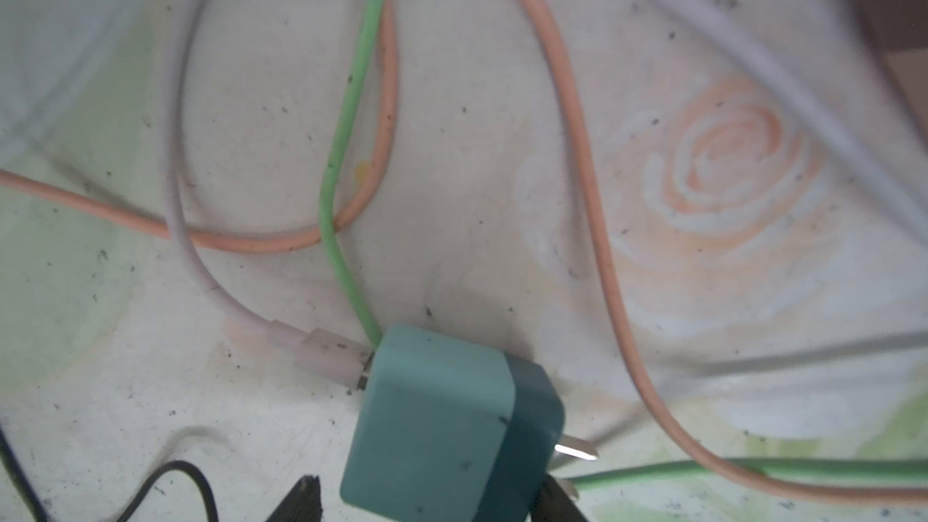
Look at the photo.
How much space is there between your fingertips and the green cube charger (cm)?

3

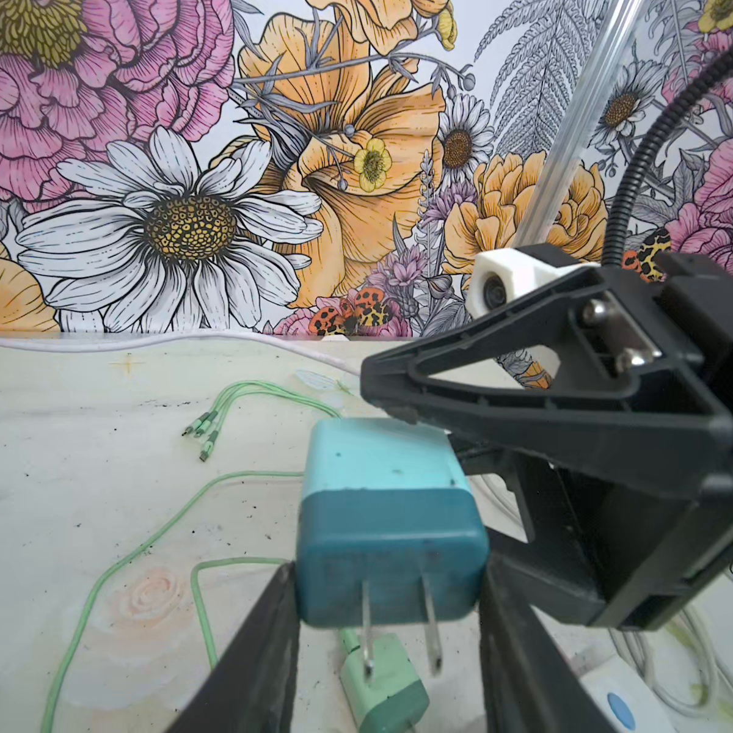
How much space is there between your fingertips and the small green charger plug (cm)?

21

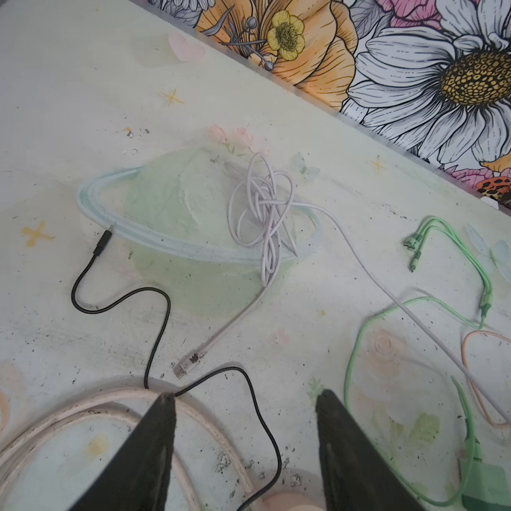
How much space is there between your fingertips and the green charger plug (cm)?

37

